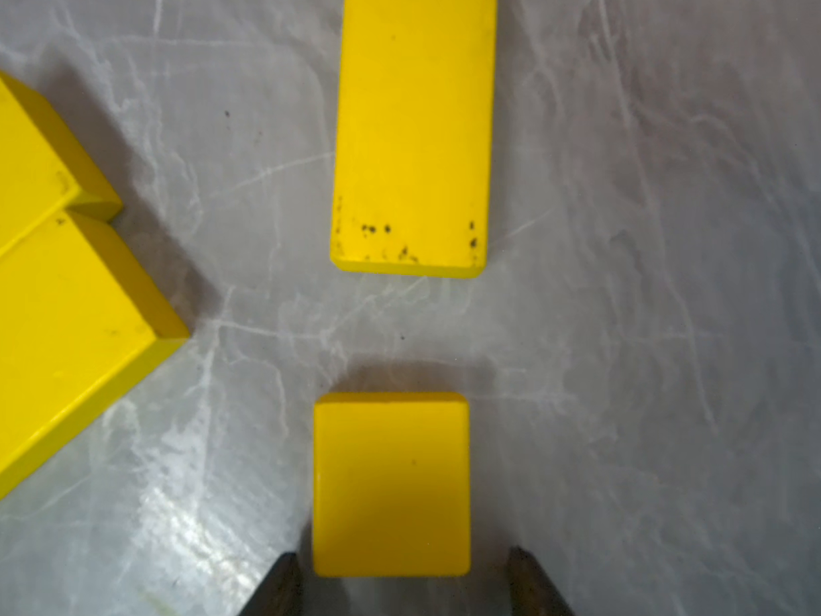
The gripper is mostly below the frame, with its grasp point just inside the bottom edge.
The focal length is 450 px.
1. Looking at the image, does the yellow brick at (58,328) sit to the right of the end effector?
No.
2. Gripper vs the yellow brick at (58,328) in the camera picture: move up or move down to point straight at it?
up
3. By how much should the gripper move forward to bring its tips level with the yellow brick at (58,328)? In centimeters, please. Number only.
1.4
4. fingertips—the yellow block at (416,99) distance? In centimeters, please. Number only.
9.2
